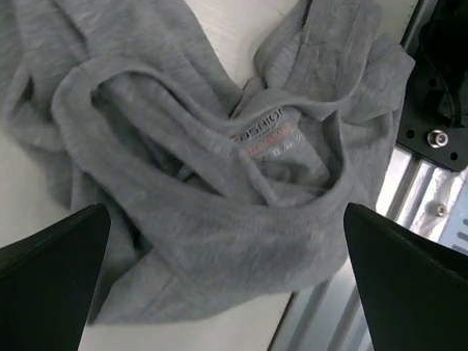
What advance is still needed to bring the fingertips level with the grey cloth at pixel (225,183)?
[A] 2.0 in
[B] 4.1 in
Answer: A
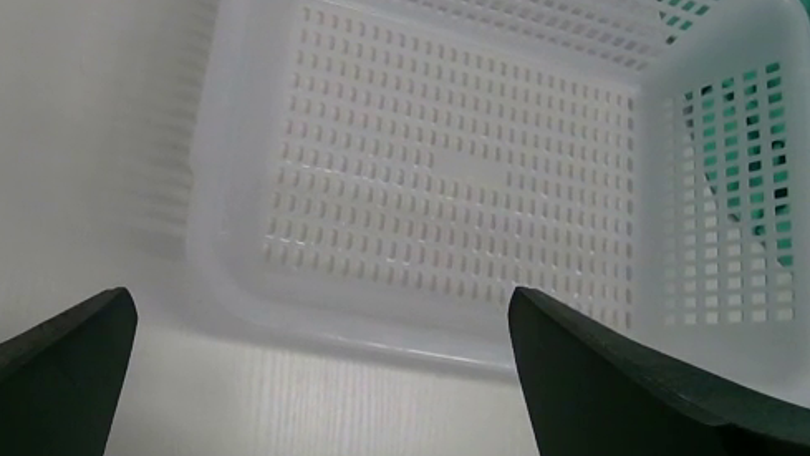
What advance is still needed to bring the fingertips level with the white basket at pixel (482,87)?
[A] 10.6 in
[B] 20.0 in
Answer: A
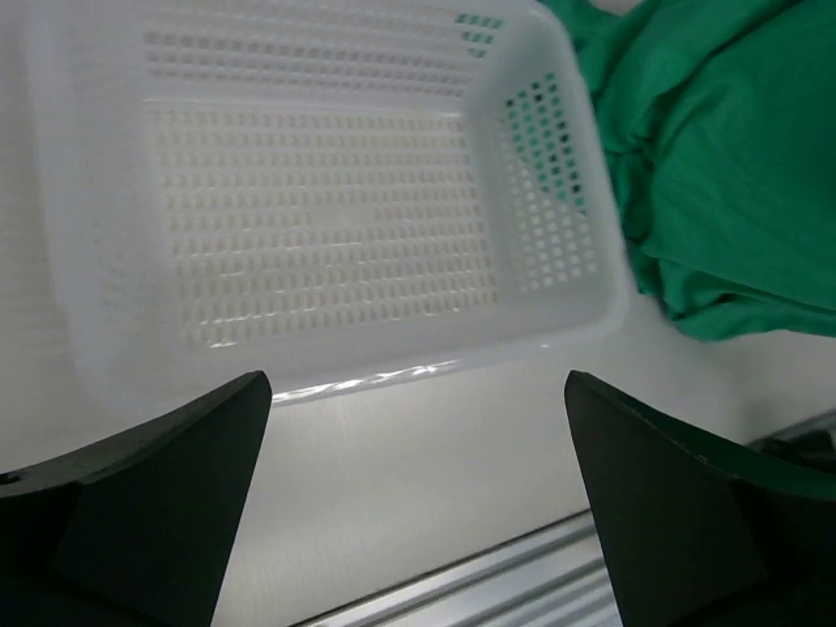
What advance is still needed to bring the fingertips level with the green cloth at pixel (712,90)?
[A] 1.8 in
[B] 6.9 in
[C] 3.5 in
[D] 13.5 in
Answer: D
